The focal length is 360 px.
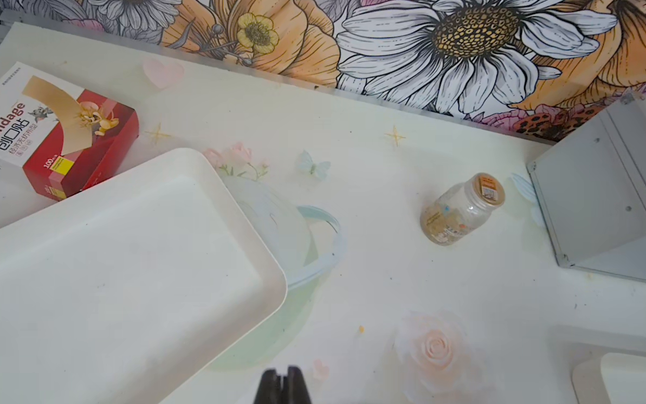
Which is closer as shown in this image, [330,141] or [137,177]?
[137,177]

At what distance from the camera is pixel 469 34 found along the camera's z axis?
0.507m

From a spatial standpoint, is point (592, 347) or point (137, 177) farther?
point (592, 347)

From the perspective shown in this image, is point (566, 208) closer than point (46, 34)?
No

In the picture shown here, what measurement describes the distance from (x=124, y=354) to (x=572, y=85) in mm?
676

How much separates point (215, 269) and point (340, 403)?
0.170 m

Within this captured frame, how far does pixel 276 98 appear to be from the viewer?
504 mm

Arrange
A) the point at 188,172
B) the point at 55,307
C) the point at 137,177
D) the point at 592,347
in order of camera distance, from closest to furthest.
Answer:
the point at 55,307 < the point at 137,177 < the point at 188,172 < the point at 592,347

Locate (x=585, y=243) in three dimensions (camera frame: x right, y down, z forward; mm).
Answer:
(331, 47, 507)

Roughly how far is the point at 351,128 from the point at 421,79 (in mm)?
141

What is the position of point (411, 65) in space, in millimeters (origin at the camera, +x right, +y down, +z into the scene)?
(127, -190, 549)

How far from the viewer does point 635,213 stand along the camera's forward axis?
1.490ft

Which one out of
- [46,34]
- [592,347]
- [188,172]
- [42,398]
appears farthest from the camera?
[592,347]

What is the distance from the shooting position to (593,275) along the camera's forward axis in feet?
1.812

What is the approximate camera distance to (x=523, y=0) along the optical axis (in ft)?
1.535

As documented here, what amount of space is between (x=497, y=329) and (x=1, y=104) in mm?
579

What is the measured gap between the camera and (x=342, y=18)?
48.0cm

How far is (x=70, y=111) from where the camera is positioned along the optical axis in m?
0.341

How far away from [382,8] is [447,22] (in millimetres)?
89

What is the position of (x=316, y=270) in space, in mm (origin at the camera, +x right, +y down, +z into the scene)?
(-11, 70, 409)

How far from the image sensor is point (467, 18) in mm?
486

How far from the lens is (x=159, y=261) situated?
34.9 cm

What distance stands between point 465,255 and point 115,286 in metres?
0.409
